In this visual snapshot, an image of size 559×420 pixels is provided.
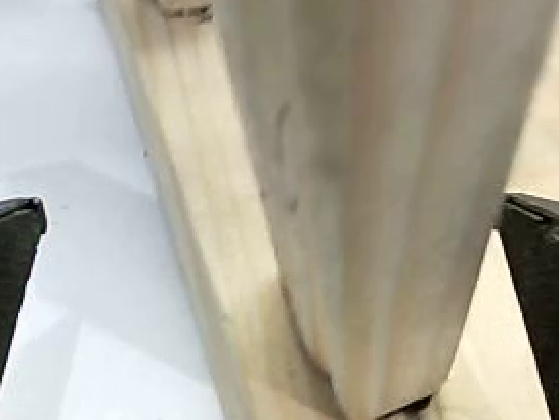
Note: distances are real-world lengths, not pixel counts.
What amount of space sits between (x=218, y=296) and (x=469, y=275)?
2.38 inches

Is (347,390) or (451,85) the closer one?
(451,85)

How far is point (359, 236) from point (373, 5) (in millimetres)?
27

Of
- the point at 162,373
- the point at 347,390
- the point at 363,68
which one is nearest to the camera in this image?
the point at 363,68

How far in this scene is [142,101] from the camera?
0.180 m

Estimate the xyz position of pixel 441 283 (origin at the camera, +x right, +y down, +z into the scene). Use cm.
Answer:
(2.1, 0.9, 8.2)

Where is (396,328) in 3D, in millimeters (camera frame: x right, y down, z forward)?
(16, 16, 86)

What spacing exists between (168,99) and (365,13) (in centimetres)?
12.7

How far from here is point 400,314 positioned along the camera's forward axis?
0.084 meters

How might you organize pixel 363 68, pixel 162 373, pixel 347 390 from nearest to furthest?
pixel 363 68, pixel 347 390, pixel 162 373

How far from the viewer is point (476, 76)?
5.6 centimetres

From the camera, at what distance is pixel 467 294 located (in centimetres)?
8.8

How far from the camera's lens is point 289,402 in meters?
0.109

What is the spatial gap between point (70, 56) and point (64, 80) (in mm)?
16

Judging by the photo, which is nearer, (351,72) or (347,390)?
(351,72)

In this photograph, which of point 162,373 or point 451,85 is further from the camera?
point 162,373

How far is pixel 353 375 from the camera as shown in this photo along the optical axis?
0.096 meters

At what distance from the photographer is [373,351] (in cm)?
9.0

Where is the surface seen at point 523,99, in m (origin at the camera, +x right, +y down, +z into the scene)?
(0.023, -0.011, 0.061)

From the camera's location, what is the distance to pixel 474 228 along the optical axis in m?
0.074

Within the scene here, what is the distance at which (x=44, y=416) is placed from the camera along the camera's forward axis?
5.12 inches

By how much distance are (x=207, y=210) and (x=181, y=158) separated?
18 mm

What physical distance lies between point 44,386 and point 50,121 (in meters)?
0.092
